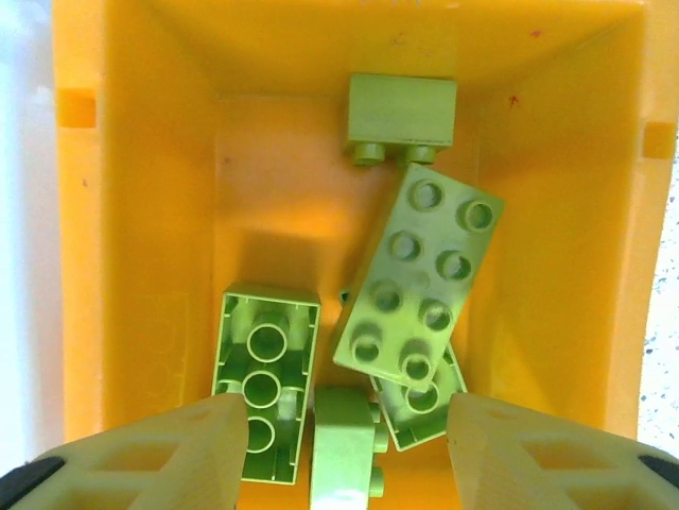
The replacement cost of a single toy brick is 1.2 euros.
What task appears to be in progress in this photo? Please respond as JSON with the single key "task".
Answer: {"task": "picking toy bricks out of a bin"}
The spot at pixel (82, 33) vs the spot at pixel (486, 353), which is nearer the lens?
Answer: The spot at pixel (82, 33).
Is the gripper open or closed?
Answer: The gripper is open, with a clear gap between its two fingers.
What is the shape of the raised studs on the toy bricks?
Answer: The raised studs are cylindrical.
Need depth of the narrow green brick near (345, 440) from the camera.
Answer: Approx. 5.1 in.
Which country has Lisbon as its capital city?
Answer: Lisbon is the capital city of Portugal.
Distance from the orange-yellow bin near (139, 214) to the narrow green brick near (345, 440)?
Answer: Approx. 3.6 in.
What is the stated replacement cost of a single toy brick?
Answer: 1.2 euros
What is the depth value of the spot at pixel (388, 242)?
Answer: Approx. 4.9 in.
